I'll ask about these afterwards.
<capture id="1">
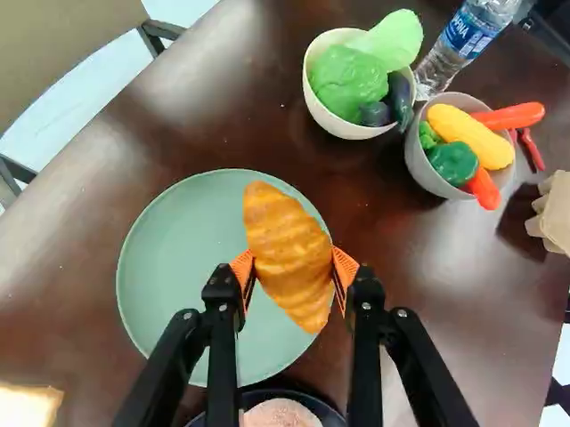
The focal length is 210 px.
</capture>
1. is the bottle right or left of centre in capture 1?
Right
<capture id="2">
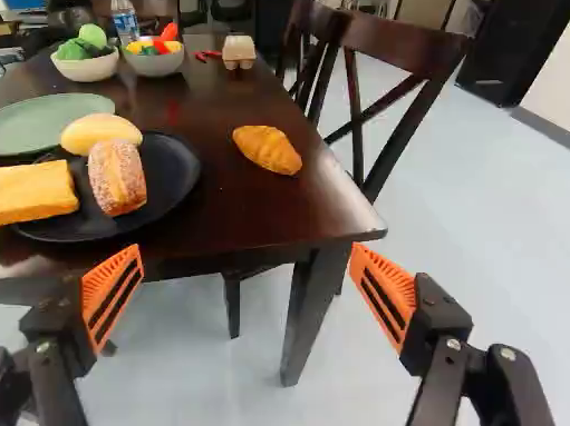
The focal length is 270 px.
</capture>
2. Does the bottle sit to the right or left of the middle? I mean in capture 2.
Left
